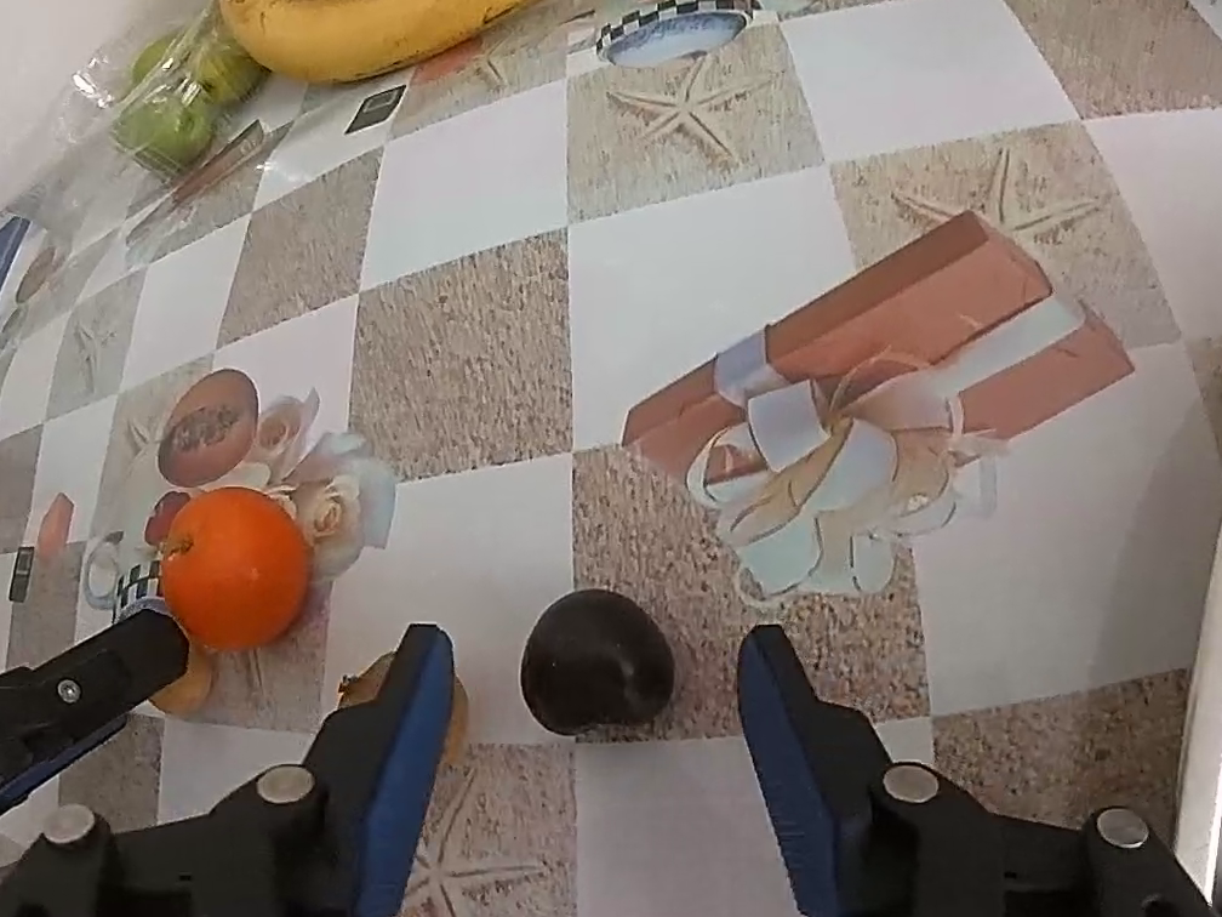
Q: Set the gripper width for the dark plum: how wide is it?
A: ~27 mm
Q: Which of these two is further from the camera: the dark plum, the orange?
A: the orange
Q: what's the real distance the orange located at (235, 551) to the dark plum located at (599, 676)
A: ~89 mm
